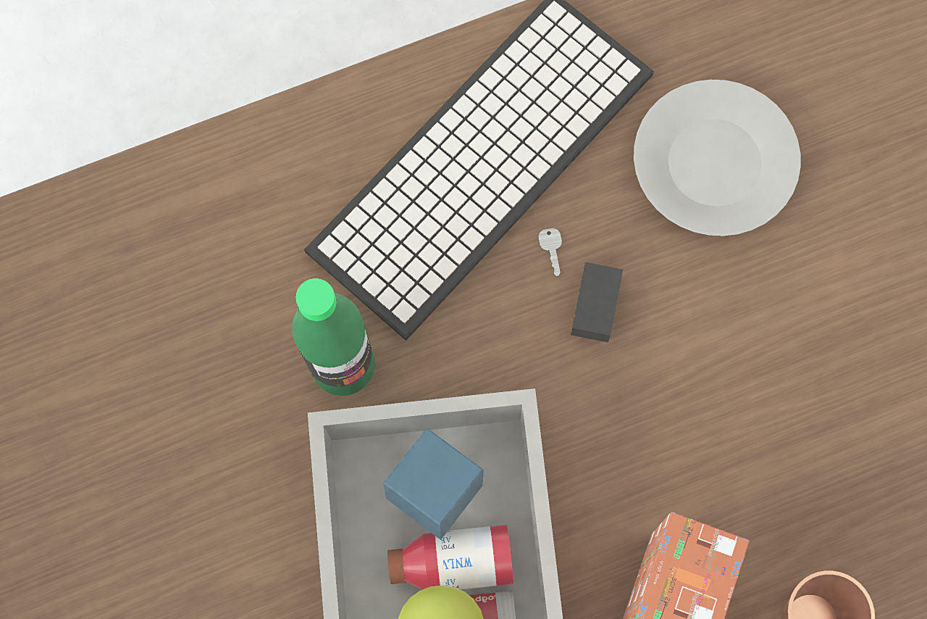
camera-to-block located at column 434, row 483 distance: 1.26 m
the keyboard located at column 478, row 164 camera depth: 1.43 m
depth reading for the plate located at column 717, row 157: 1.44 m
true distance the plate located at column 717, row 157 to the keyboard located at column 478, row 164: 0.23 m
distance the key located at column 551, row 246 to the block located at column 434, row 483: 0.28 m
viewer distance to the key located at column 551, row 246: 1.42 m
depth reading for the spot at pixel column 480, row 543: 1.30 m
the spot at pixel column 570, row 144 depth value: 1.43 m
